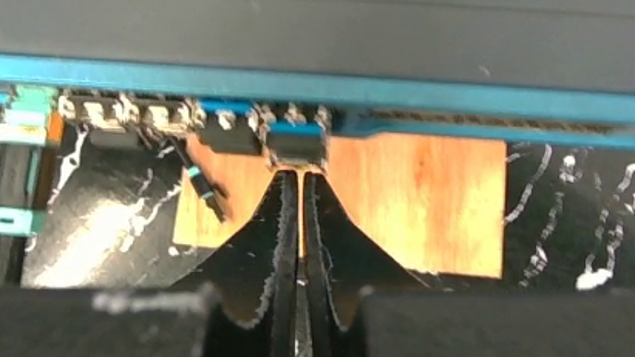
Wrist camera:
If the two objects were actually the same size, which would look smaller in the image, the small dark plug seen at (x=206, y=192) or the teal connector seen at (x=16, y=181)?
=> the small dark plug
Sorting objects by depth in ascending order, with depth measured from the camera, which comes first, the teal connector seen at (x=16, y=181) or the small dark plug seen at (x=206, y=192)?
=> the teal connector
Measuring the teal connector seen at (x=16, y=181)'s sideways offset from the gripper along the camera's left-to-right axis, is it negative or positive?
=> negative
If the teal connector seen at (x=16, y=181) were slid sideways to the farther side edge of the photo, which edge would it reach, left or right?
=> right
